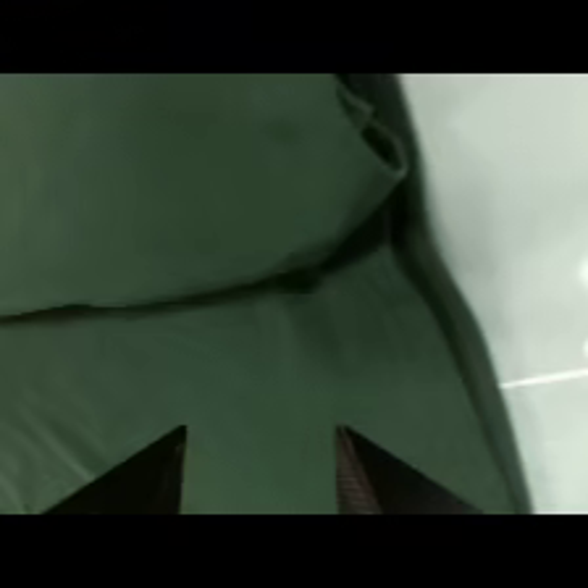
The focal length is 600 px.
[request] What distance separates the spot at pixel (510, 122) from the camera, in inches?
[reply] Its depth is about 7 inches.
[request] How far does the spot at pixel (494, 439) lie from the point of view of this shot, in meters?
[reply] Somewhere near 0.20 meters.
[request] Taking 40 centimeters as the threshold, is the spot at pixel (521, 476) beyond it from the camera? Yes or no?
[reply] no
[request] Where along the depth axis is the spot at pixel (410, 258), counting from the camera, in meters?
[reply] 0.20 meters from the camera.
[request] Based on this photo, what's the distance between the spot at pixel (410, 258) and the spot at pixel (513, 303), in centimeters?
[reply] About 4 centimeters.
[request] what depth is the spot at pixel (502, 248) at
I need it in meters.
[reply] Roughly 0.18 meters from the viewpoint.
